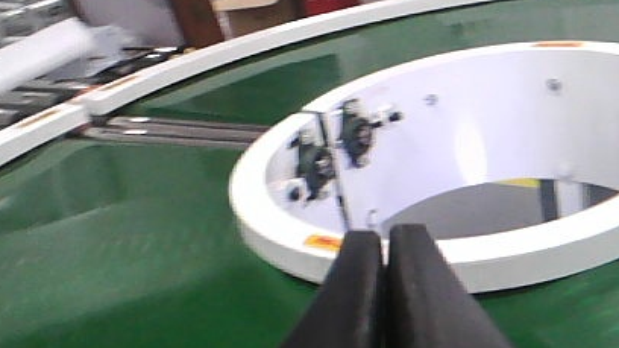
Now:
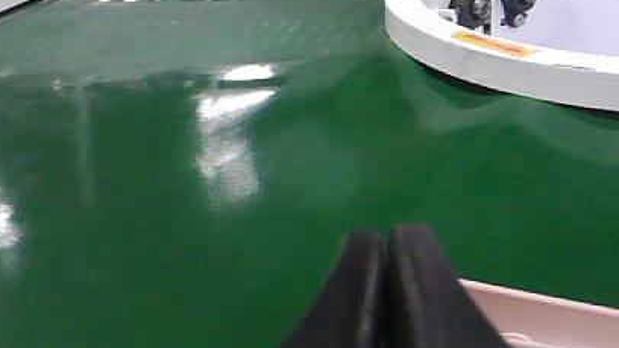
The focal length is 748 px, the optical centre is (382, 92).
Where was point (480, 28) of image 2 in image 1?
[329, 185]
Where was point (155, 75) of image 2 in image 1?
[14, 347]
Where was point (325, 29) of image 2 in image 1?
[180, 238]
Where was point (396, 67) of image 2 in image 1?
[258, 278]
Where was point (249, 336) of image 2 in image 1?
out of view
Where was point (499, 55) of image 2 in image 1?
hidden
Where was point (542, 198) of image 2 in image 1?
out of view
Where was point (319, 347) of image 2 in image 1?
on the gripper
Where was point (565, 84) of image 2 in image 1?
hidden
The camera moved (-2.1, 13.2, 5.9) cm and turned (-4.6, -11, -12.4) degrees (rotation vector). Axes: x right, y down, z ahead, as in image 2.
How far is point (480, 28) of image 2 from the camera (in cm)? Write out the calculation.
Match in image 1: (329, 185)
Lens distortion: small
Corrected for the turn = (329, 185) rotated by (4.6, 11, 12.4) degrees = (460, 127)
Parallax in y = 127 - 28 = 99 px
Pixels from centre = 127 - 92 = 35 px
Depth = (focal length * move down - pixels from centre * move ahead) / parallax = (748 * 13.2 - 35 * 5.9) / 99 = (9873.6 - 206.5) / 99 = 9667.1 / 99 = 97.6 cm
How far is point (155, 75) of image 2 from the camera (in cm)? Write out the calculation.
Match in image 1: (14, 347)
Lens distortion: small
Corrected for the turn = (14, 347) rotated by (4.6, 11, 12.4) degrees = (148, 204)
Parallax in y = 204 - 75 = 129 px
Pixels from centre = 204 - 92 = 112 px
Depth = (focal length * move down - pixels from centre * move ahead) / parallax = (748 * 13.2 - 112 * 5.9) / 129 = (9873.6 - 660.8) / 129 = 9212.8 / 129 = 71.4 cm
